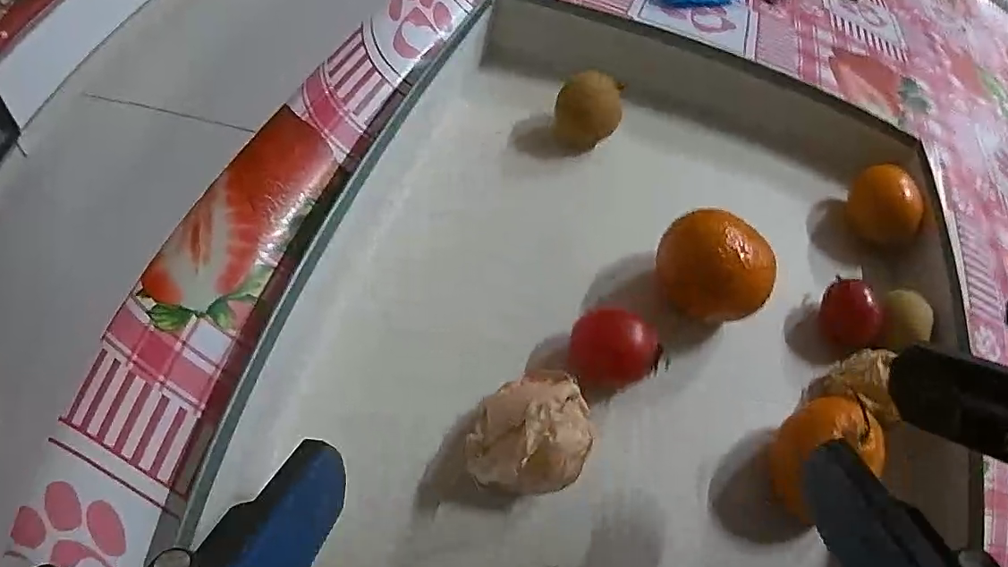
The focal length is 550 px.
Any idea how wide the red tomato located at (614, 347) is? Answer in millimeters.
25

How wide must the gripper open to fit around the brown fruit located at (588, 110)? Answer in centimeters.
2.7

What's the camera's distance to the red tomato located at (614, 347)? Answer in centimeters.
14.7

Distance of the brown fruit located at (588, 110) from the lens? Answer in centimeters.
19.7

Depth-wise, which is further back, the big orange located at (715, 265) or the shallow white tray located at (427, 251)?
shallow white tray

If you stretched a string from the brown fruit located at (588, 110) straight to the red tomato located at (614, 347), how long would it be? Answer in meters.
0.096

